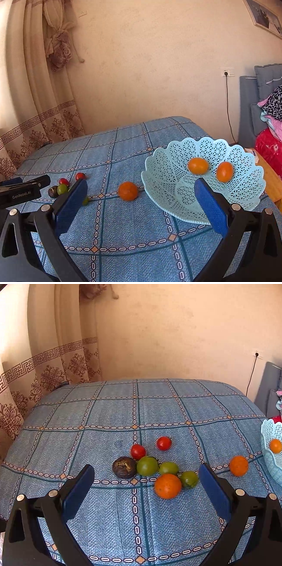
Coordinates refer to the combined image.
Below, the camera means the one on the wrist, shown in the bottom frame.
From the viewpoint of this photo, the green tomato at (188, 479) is 17.7cm away.
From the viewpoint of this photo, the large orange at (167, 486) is 16.4cm away.
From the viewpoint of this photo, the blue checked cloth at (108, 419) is 31.5cm away.
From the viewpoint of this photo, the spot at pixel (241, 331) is 72.1cm away.
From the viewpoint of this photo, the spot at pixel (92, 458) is 23.2cm away.
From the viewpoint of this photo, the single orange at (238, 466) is 17.9cm away.
